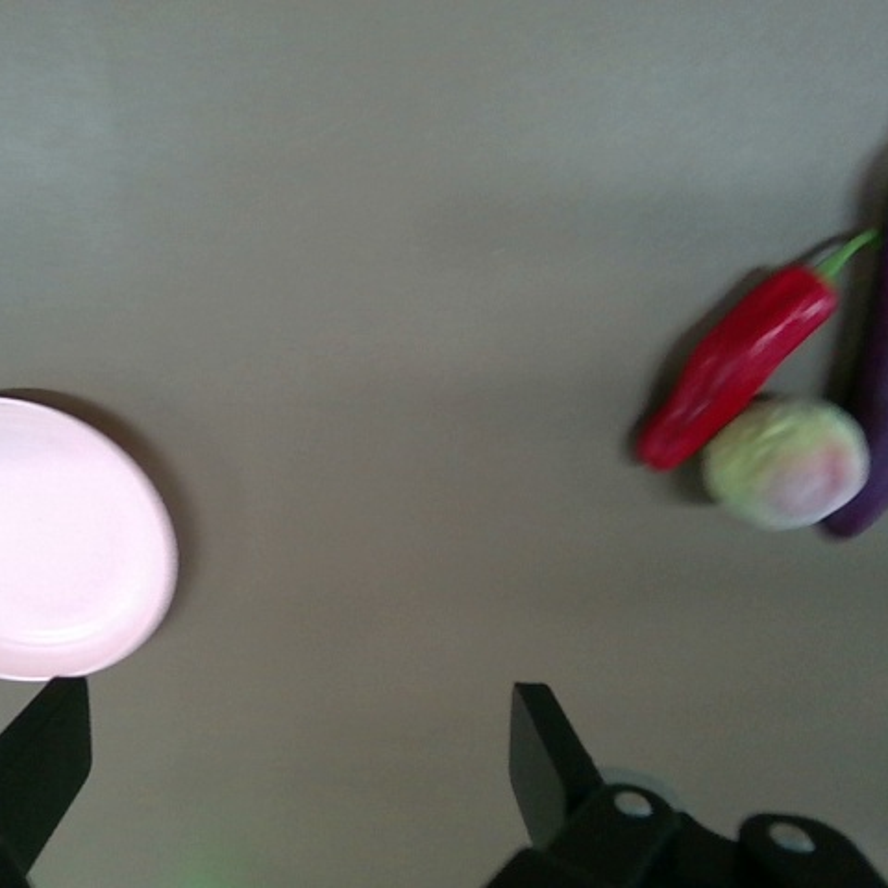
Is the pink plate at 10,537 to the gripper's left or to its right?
Left.
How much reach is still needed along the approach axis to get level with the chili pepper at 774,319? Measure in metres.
0.231 metres.
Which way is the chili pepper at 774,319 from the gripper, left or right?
Right.
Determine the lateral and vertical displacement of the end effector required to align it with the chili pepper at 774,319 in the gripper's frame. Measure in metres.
Right by 0.241 metres, then up by 0.114 metres.
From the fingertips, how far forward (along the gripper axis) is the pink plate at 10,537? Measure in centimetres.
29.5 centimetres.
